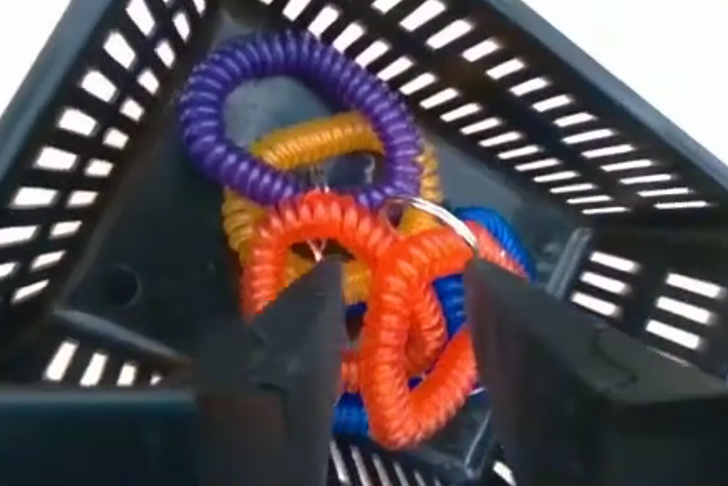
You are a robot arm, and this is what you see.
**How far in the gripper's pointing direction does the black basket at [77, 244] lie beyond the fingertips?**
1.0cm.

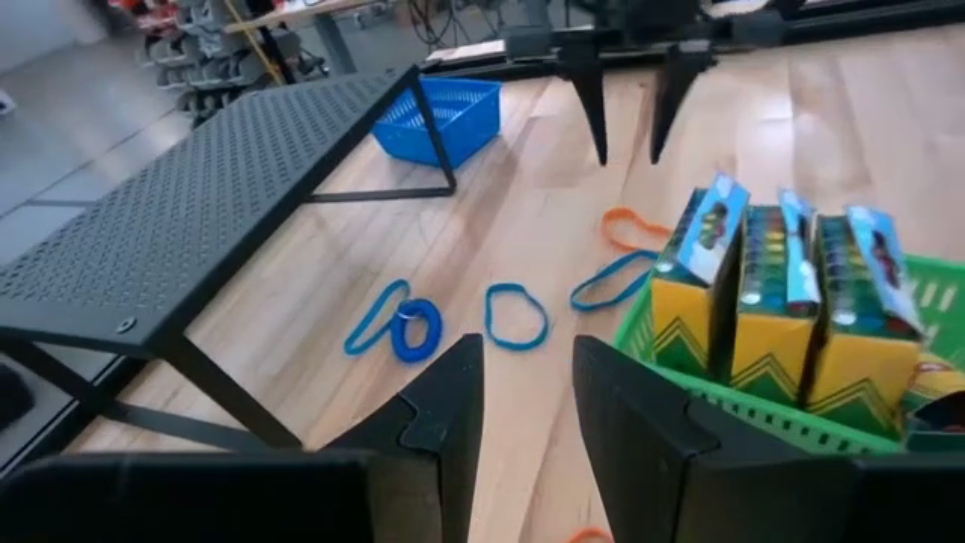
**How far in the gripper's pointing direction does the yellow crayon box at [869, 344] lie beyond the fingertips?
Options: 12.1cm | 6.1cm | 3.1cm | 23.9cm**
6.1cm

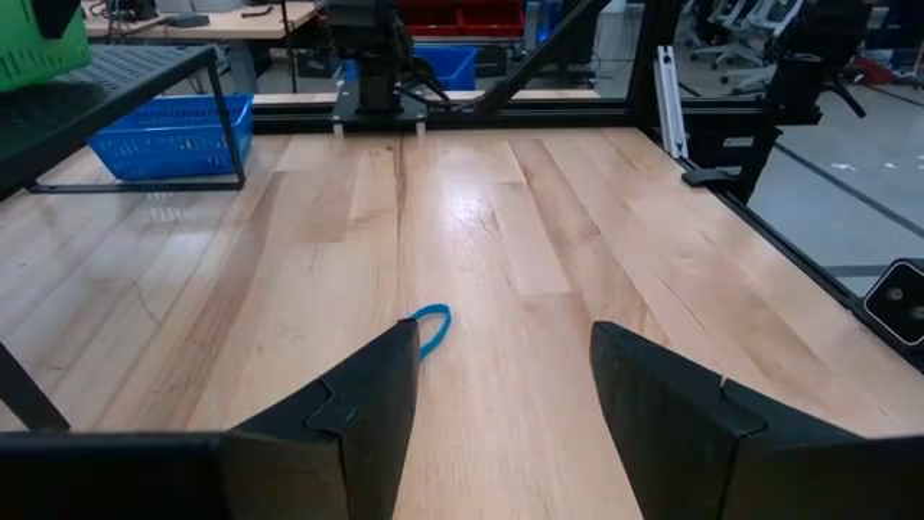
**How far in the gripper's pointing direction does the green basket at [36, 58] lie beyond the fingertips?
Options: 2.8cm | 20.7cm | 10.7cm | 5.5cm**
20.7cm

